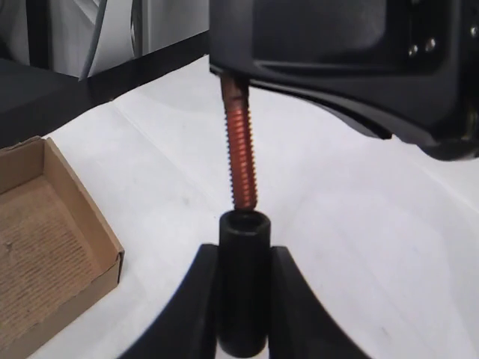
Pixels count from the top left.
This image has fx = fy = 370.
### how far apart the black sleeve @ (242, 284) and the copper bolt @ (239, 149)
I'd say 3.8 cm.

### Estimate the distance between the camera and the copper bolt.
It's roughly 10.6 cm from the lens.

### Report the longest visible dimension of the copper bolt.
3.8 cm, roughly.

